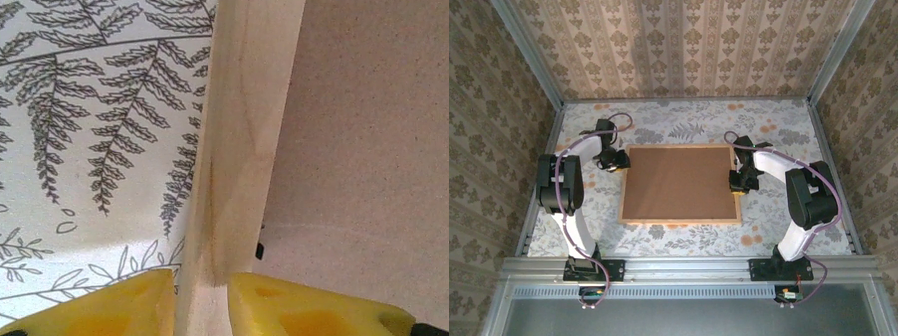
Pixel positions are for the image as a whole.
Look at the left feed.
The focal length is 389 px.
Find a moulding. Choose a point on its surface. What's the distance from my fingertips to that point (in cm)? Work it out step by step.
Where the fingertips would meet: at (218, 286), depth ≈ 9.4 cm
Moulding: at (253, 84), depth ≈ 9.3 cm
Ahead = object depth - fingertip depth = 9.3 - 9.4 = -0.1 cm
Right of the fingertips ≈ 0.8 cm
Down from the fingertips ≈ -4.9 cm
Distance = sqrt(ahead^2 + right^2 + down^2) = sqrt((-0.1)^2 + 0.8^2 + (-4.9)^2) = 5.0 cm
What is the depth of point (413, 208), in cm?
11.8
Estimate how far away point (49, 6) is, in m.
0.082
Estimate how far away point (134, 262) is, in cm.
10.7
